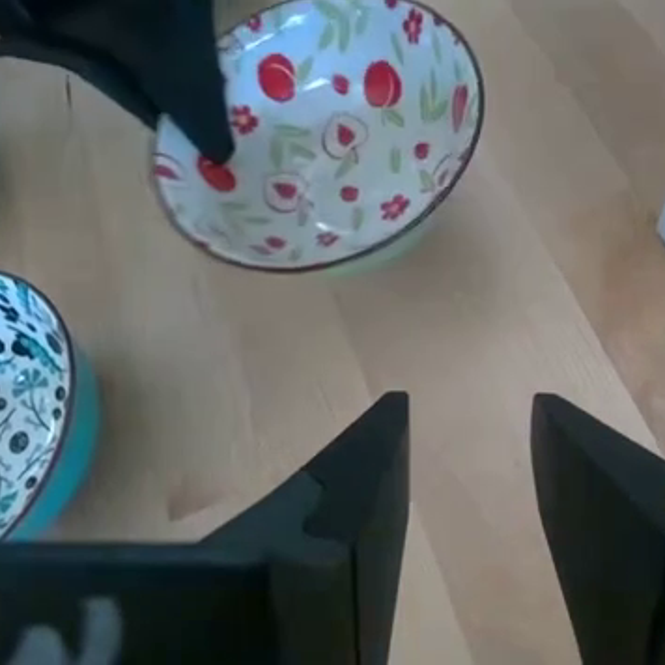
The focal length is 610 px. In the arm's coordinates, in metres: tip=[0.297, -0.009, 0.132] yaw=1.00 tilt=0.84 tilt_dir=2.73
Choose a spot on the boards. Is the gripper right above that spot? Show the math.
Boards: pixel (570, 348)
Where the gripper would land: (508, 537)
Error right in the picture ~ 0.030 m
Error up in the picture ~ 0.070 m
Picture right, in the arm's axes = (cos(yaw), sin(yaw)) = (cos(1.00), sin(1.00)) = (0.540, 0.841)
Picture up, in the arm's axes = (-sin(yaw), cos(yaw)) = (-0.841, 0.540)
Move = error right * picture right + error up * picture up = 0.030 * (0.540, 0.841) + 0.070 * (-0.841, 0.540) = (-0.043, 0.063) m
Goal = tip + move = (0.297, -0.009) + (-0.043, 0.063) = (0.254, 0.054) m
Length of the move = sqrt((-0.043)**2 + 0.063**2) = 0.076 m
Lined up (within 0.02 m)? 0.076 >= 0.02, so no
